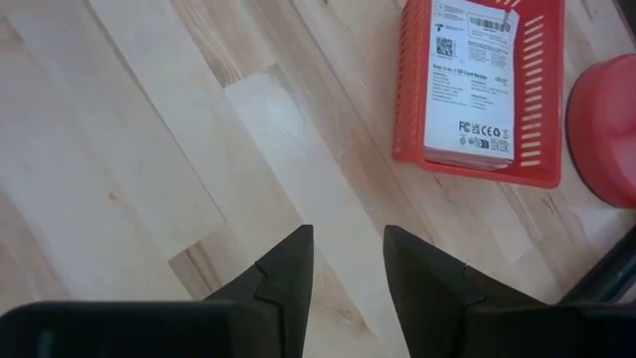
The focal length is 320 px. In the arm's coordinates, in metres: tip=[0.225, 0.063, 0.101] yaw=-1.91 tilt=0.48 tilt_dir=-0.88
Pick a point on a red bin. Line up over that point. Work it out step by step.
Red bin: at (481, 85)
Where the gripper would land: (289, 215)
Error right in the image ≈ 0.134 m
Error up in the image ≈ 0.094 m
Image right, in the arm's axes = (cos(yaw), sin(yaw)) = (cos(-1.91), sin(-1.91)) = (-0.333, -0.943)
Image up, in the arm's axes = (-sin(yaw), cos(yaw)) = (0.943, -0.333)
Move = error right × image right + error up × image up = 0.134 × (-0.333, -0.943) + 0.094 × (0.943, -0.333) = (0.044, -0.158) m
Goal = tip + move = (0.225, 0.063) + (0.044, -0.158) = (0.269, -0.095) m
Length of the move = √(0.044² + (-0.158)²) = 0.164 m
Lined up to begin with (within 0.02 m)? 0.164 ≥ 0.02, so no
